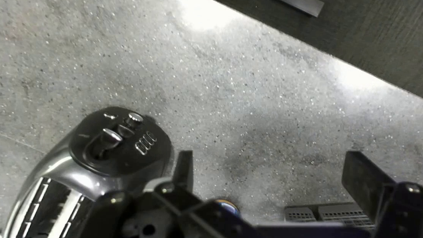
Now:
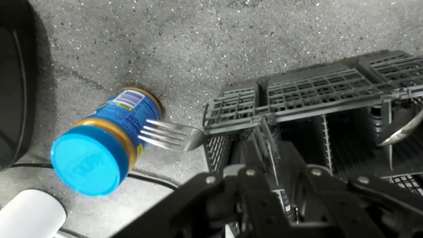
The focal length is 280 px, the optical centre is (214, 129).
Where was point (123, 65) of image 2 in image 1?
[221, 185]
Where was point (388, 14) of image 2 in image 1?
hidden
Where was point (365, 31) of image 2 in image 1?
hidden
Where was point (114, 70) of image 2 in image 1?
[214, 187]
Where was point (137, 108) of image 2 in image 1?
hidden
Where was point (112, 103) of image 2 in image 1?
hidden
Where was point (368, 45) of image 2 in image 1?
hidden
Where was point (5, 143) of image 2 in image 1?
hidden
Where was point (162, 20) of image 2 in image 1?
[257, 163]
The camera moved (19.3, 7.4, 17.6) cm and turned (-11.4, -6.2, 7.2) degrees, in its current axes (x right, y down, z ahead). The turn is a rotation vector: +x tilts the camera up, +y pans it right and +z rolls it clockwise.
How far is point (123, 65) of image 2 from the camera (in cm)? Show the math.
In image 1: (221, 185)
Lens distortion: small
With the camera's turn undone = (221, 185) rotated by (11.4, 6.2, -7.2) degrees = (255, 126)
Parallax in x = 255 − 123 = 132 px
Pixels from centre = 255 − 214 = 41 px
Depth = (focal length × move right − pixels from centre × move ahead) / parallax = (280 × 19.3 − 41 × 17.6) / 132 = (5404 − 721.6) / 132 = 4682.4 / 132 = 35.5 cm
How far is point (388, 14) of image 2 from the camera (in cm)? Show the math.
In image 1: hidden, so can't triangulate
Estimated depth ≈ 29.4 cm
